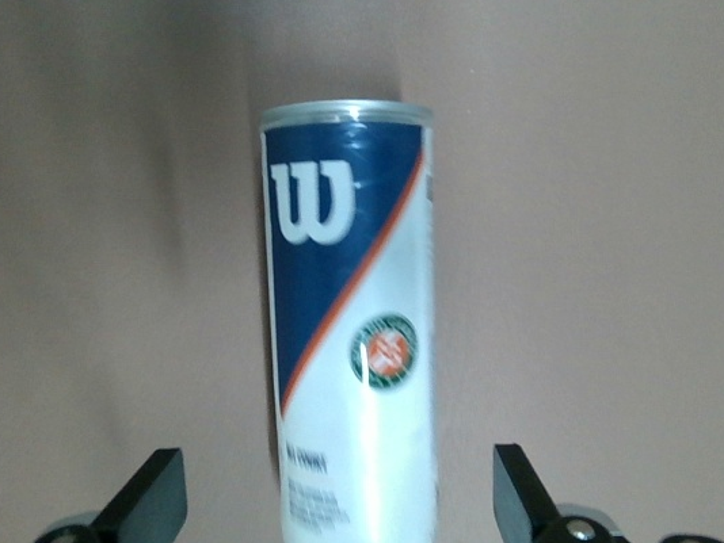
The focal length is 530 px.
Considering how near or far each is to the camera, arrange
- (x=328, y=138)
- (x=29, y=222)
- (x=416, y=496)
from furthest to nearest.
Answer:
(x=29, y=222)
(x=416, y=496)
(x=328, y=138)

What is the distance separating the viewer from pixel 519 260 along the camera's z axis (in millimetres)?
258

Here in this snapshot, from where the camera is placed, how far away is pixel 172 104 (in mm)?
235

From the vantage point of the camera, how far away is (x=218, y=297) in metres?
0.25

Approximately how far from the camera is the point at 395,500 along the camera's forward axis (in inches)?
8.25

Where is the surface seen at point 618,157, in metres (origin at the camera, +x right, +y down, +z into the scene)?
(0.125, -0.056, 0.251)

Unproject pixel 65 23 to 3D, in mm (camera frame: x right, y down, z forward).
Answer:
(-129, -108, 228)

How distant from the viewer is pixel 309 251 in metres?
0.19

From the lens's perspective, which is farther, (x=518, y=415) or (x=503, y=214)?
(x=518, y=415)

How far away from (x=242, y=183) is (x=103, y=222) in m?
0.07

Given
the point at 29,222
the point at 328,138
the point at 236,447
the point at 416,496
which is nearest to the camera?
the point at 328,138

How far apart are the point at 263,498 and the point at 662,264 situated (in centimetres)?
24.0

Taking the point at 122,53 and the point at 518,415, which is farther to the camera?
the point at 518,415

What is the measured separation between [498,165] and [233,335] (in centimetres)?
15.1

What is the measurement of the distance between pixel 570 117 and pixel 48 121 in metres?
0.24

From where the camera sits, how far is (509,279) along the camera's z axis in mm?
259

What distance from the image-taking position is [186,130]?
0.24 metres

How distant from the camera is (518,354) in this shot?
0.877 ft

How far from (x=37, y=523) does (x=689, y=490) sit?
13.78 inches

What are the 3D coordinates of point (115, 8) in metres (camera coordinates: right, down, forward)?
(-0.107, -0.115, 0.228)

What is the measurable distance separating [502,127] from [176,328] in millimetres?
183

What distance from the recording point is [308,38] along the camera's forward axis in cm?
23.5

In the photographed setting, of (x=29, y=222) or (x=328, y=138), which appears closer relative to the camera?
(x=328, y=138)
